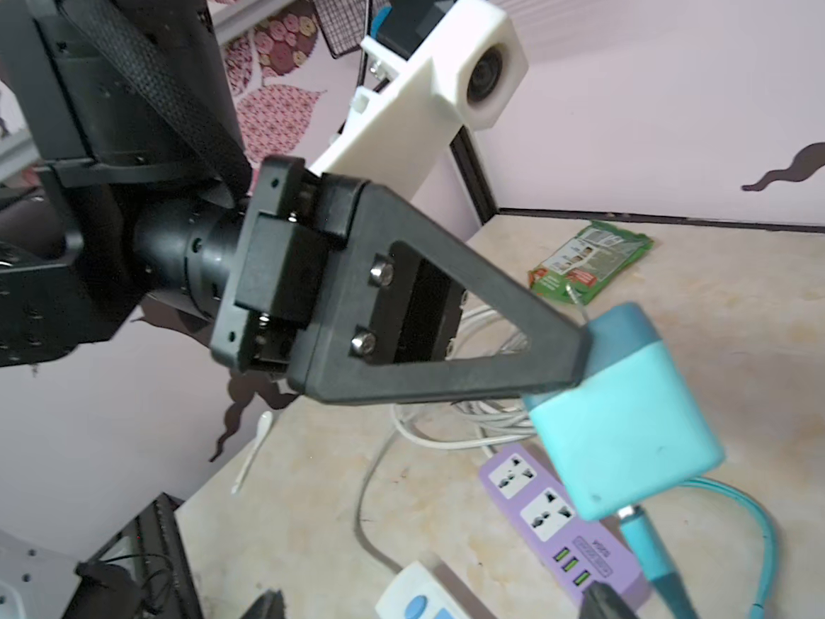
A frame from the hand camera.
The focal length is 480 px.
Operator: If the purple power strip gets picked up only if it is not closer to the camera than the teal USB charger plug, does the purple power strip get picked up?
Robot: yes
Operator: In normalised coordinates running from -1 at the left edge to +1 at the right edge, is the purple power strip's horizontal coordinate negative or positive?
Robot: positive
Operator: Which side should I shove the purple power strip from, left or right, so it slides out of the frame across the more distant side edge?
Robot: right
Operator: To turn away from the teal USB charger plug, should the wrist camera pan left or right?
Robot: left
